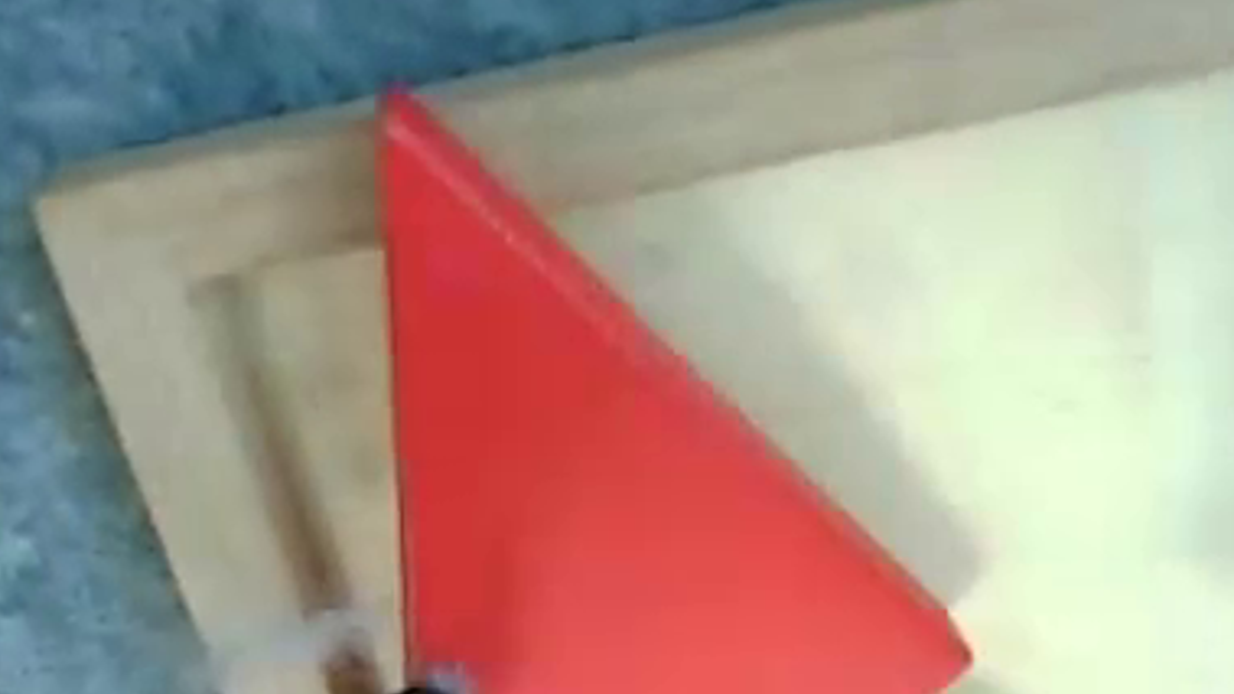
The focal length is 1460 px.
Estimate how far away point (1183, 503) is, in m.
0.12
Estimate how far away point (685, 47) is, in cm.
10.5
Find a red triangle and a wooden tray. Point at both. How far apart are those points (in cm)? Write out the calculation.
Red triangle: pixel (672, 623), depth ≈ 11.7 cm
Wooden tray: pixel (1134, 259), depth ≈ 11.6 cm
Offset in the image plane ≈ 4.6 cm
Depth offset = 11.7 - 11.6 = 0.1 cm
Distance = √(offset in the image plane² + depth offset²) = √(4.6² + 0.1²) = 4.6 cm
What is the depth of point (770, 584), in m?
0.12
